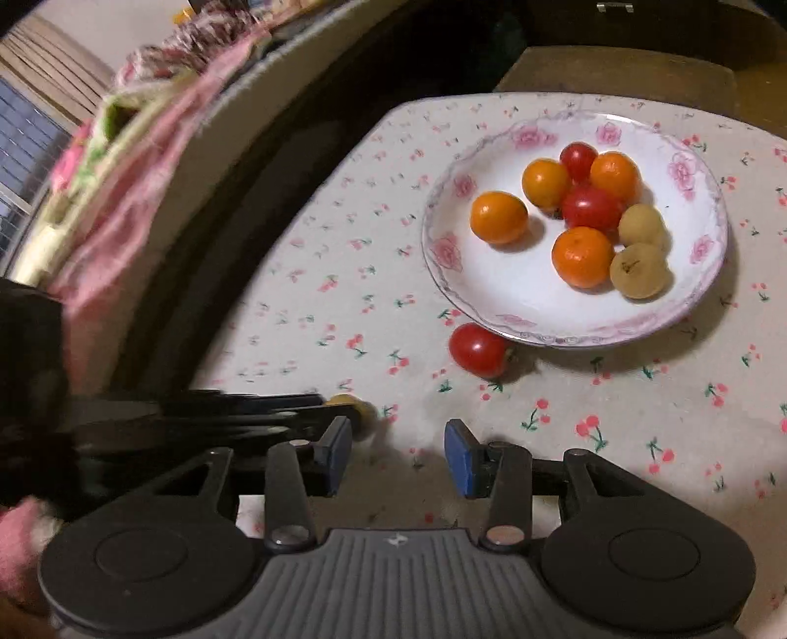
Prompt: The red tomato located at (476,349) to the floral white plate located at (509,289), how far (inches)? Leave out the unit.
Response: 1.9

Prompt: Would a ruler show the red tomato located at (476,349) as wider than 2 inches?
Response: no

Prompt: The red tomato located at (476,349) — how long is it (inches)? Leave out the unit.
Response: 1.3

